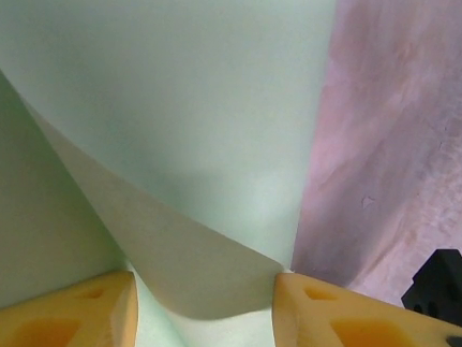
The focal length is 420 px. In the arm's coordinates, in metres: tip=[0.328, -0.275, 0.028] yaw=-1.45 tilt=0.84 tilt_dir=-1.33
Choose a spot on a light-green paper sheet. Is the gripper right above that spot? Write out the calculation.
Light-green paper sheet: pixel (137, 84)
Spot straight below the gripper: (189, 283)
Gap right in the image: about -0.006 m
Gap up in the image: about 0.047 m
Image right, in the arm's axes = (cos(yaw), sin(yaw)) = (cos(-1.45), sin(-1.45)) = (0.121, -0.993)
Image up, in the arm's axes = (-sin(yaw), cos(yaw)) = (0.993, 0.121)
Move = gap right * image right + gap up * image up = -0.006 * (0.121, -0.993) + 0.047 * (0.993, 0.121) = (0.046, 0.012) m
Goal = tip + move = (0.328, -0.275) + (0.046, 0.012) = (0.374, -0.263) m
Length of the move = sqrt(0.046^2 + 0.012^2) = 0.048 m
Lined up (within 0.02 m)? 0.048 >= 0.02, so no
